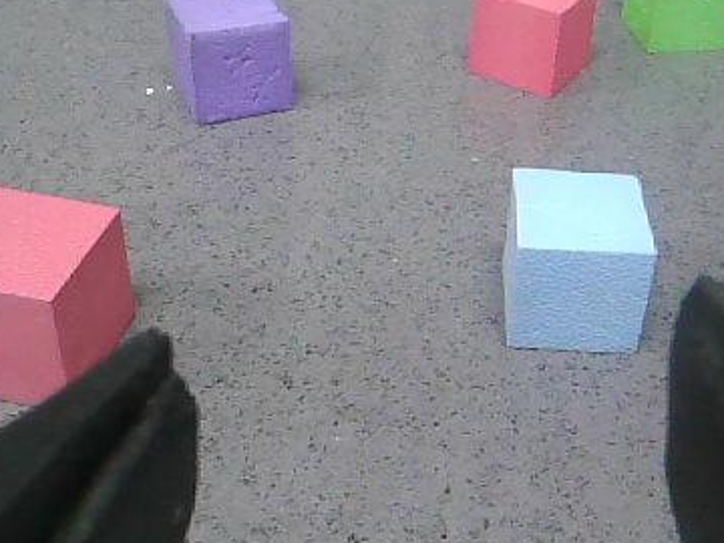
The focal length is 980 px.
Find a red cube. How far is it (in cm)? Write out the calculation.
Position in the image: (21, 292)
Edge pixels: (0, 399), (35, 193)
Apparent span = sqrt((35 - 0)^2 + (399 - 193)^2) = 209 px
Real span ≈ 8.4 cm
Depth = focal length * real span / apparent span = 980 * 8.4 / 209 = 39.4 cm
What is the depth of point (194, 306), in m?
0.456
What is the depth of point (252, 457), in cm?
38.7
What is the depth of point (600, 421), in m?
0.414
